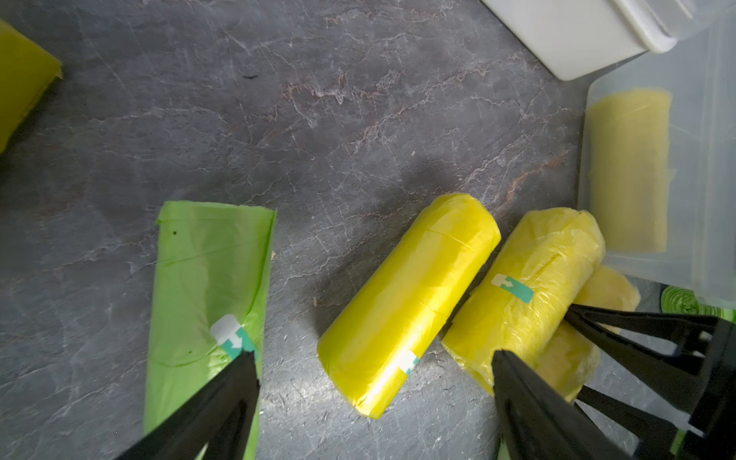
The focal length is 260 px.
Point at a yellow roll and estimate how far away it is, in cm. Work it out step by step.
Location: (372, 347)
Endpoints: (340, 392), (473, 198)
Apparent size = √((473 - 340)² + (392 - 198)²) = 235 px
Physical size ≈ 12.8 cm
Depth = focal length × physical size / apparent size = 260 × 12.8 / 235 = 14.2 cm
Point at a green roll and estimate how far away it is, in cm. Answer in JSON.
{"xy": [213, 267], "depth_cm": 11.1}
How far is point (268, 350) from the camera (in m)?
0.162
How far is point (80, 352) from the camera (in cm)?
13.2
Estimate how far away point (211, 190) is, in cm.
15.0
